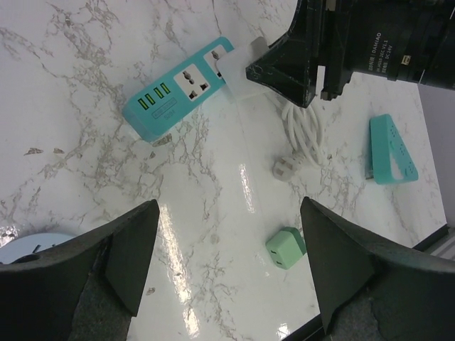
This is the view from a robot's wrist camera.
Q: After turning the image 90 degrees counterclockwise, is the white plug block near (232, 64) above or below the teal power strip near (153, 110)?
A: Above.
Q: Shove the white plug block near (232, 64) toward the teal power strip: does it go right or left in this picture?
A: Left.
